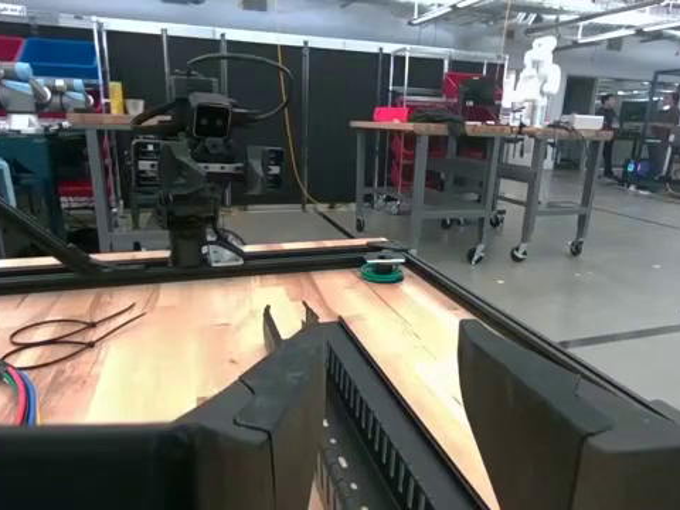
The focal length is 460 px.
how far away is the point at (55, 411) from the camera in this shot
Options: 9.3 cm | 4.5 cm | 19.3 cm | 40.0 cm
-> 40.0 cm
For this photo, is the point at (507, 285) or the point at (397, 268) closer to the camera?
Options: the point at (397, 268) | the point at (507, 285)
-> the point at (397, 268)
depth check: the point at (282, 404) beyond the point at (186, 284)?
Options: No | Yes
-> No
